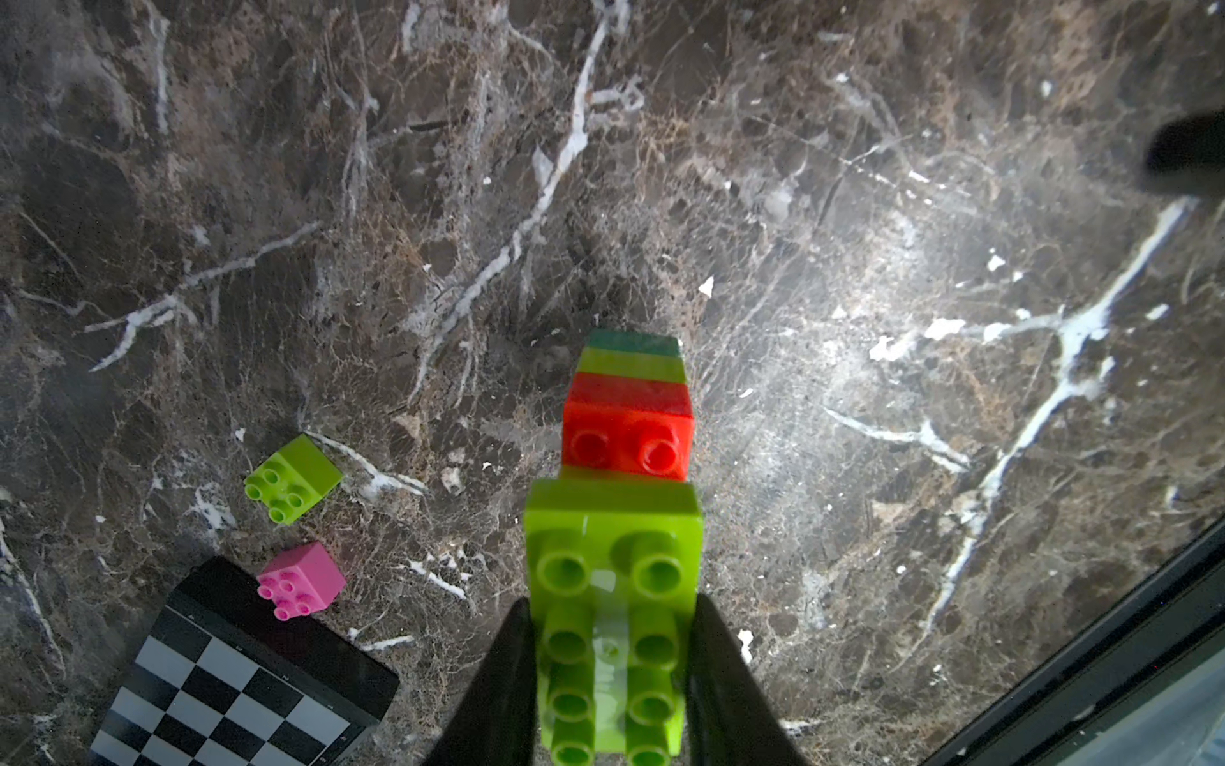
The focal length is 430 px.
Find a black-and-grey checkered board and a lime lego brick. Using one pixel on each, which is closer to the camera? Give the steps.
Black-and-grey checkered board: at (201, 706), depth ≈ 28.1 cm
Lime lego brick: at (295, 477), depth ≈ 22.1 cm
Compare the depths: 22.1 < 28.1
Closer: lime lego brick
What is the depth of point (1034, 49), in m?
0.15
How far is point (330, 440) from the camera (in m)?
0.23
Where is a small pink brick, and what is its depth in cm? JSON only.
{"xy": [300, 578], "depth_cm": 24.6}
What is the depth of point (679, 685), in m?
0.08
